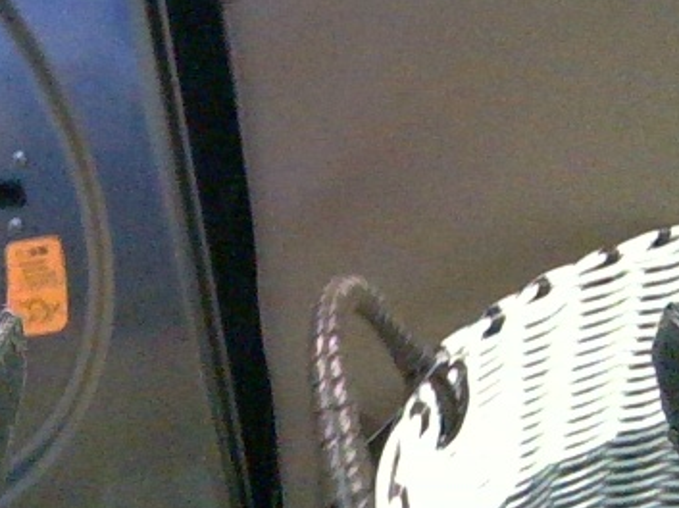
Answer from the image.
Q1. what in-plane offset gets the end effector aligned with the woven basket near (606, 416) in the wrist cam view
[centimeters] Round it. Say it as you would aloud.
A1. Right by seventeen centimetres, down by twenty-four centimetres

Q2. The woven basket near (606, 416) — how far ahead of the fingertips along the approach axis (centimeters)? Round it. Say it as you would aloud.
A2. Twenty centimetres

